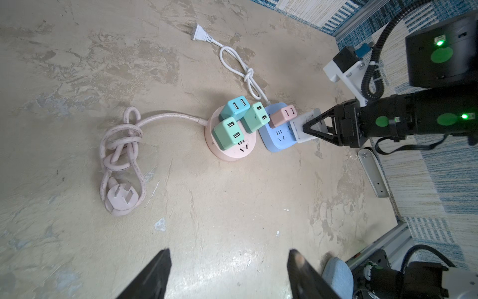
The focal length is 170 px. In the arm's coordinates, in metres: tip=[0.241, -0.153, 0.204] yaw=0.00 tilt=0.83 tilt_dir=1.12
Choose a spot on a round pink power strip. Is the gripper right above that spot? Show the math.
Round pink power strip: pixel (241, 150)
Going straight down, the gripper lands at: (173, 209)
Error right in the picture ≈ 0.111 m
Error up in the picture ≈ 0.096 m
Picture right, in the arm's axes = (cos(yaw), sin(yaw)) = (cos(0.00), sin(0.00)) = (1.000, 0.000)
Picture up, in the arm's axes = (-sin(yaw), cos(yaw)) = (0.000, 1.000)
Move = error right × picture right + error up × picture up = 0.111 × (1.000, 0.000) + 0.096 × (0.000, 1.000) = (0.111, 0.096) m
Target = tip + move = (0.241, -0.153) + (0.111, 0.096) = (0.352, -0.057) m
Distance to move = √(0.111² + 0.096²) = 0.147 m
Lined up (within 0.02 m)? 0.147 ≥ 0.02, so no
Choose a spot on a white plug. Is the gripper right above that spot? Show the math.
White plug: pixel (121, 197)
Going straight down, the gripper lands at: (173, 209)
Error right in the picture ≈ -0.069 m
Error up in the picture ≈ 0.019 m
Picture right, in the arm's axes = (cos(yaw), sin(yaw)) = (cos(0.00), sin(0.00)) = (1.000, 0.000)
Picture up, in the arm's axes = (-sin(yaw), cos(yaw)) = (0.000, 1.000)
Move = error right × picture right + error up × picture up = -0.069 × (1.000, 0.000) + 0.019 × (0.000, 1.000) = (-0.069, 0.019) m
Target = tip + move = (0.241, -0.153) + (-0.069, 0.019) = (0.172, -0.134) m
Distance to move = √((-0.069)² + 0.019²) = 0.072 m
Lined up (within 0.02 m)? 0.072 ≥ 0.02, so no
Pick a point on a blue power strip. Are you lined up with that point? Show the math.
Blue power strip: pixel (277, 137)
Going straight down, the gripper lands at: (173, 209)
Error right in the picture ≈ 0.204 m
Error up in the picture ≈ 0.132 m
Picture right, in the arm's axes = (cos(yaw), sin(yaw)) = (cos(0.00), sin(0.00)) = (1.000, 0.000)
Picture up, in the arm's axes = (-sin(yaw), cos(yaw)) = (0.000, 1.000)
Move = error right × picture right + error up × picture up = 0.204 × (1.000, 0.000) + 0.132 × (0.000, 1.000) = (0.204, 0.132) m
Target = tip + move = (0.241, -0.153) + (0.204, 0.132) = (0.445, -0.021) m
Distance to move = √(0.204² + 0.132²) = 0.243 m
Lined up (within 0.02 m)? 0.243 ≥ 0.02, so no
